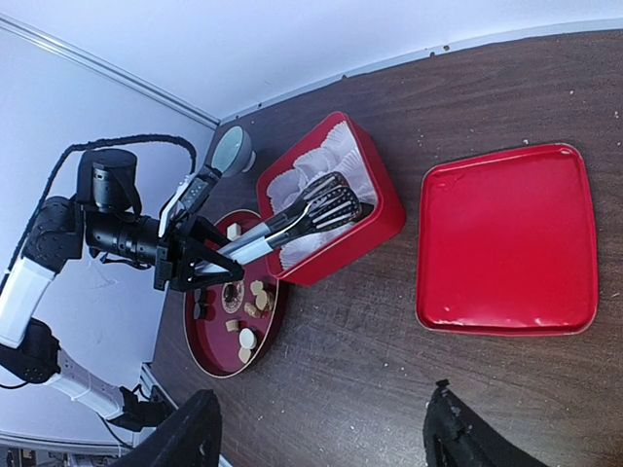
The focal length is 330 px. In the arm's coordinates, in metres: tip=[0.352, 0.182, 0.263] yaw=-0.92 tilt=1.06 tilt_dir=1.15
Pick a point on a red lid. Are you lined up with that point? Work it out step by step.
Red lid: pixel (507, 263)
Spot straight below the gripper: (495, 374)
Error right in the image: about 0.030 m
Error up in the image: about 0.103 m
Image right, in the arm's axes = (cos(yaw), sin(yaw)) = (cos(-0.92), sin(-0.92)) = (0.606, -0.796)
Image up, in the arm's axes = (-sin(yaw), cos(yaw)) = (0.796, 0.606)
Move = error right * image right + error up * image up = 0.030 * (0.606, -0.796) + 0.103 * (0.796, 0.606) = (0.100, 0.039) m
Target = tip + move = (0.352, 0.182) + (0.100, 0.039) = (0.452, 0.221) m
Length of the move = sqrt(0.100^2 + 0.039^2) = 0.107 m
Lined up (within 0.02 m)? 0.107 >= 0.02, so no
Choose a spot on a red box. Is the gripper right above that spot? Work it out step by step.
Red box: pixel (371, 233)
Spot straight below the gripper: (495, 374)
Error right in the image: about -0.104 m
Error up in the image: about 0.169 m
Image right, in the arm's axes = (cos(yaw), sin(yaw)) = (cos(-0.92), sin(-0.92)) = (0.606, -0.796)
Image up, in the arm's axes = (-sin(yaw), cos(yaw)) = (0.796, 0.606)
Move = error right * image right + error up * image up = -0.104 * (0.606, -0.796) + 0.169 * (0.796, 0.606) = (0.072, 0.185) m
Target = tip + move = (0.352, 0.182) + (0.072, 0.185) = (0.424, 0.367) m
Length of the move = sqrt(0.072^2 + 0.185^2) = 0.199 m
Lined up (within 0.02 m)? 0.199 >= 0.02, so no
